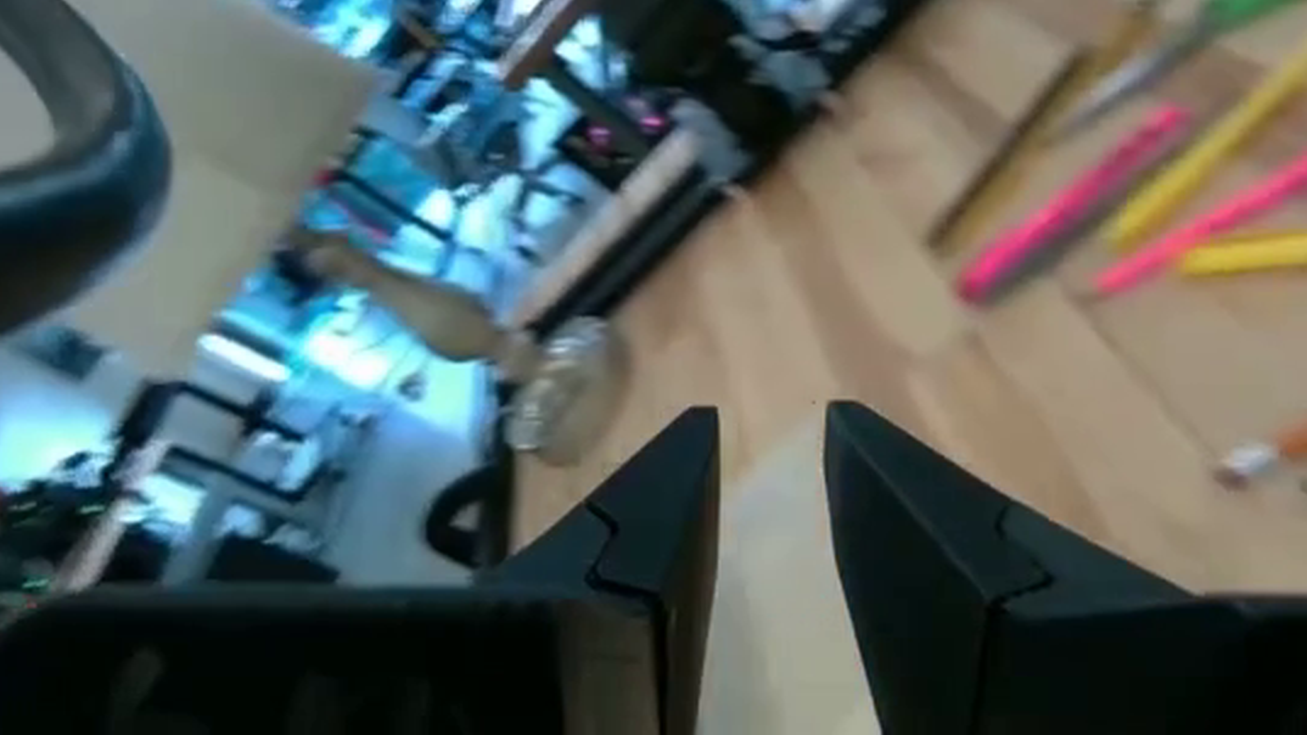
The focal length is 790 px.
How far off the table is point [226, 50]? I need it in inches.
Its height is 13.7 inches.
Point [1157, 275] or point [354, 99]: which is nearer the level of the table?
Point [1157, 275] is lower.
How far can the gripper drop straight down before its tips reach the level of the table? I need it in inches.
The drop is 9.3 inches.
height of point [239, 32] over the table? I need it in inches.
It's 13.8 inches up.
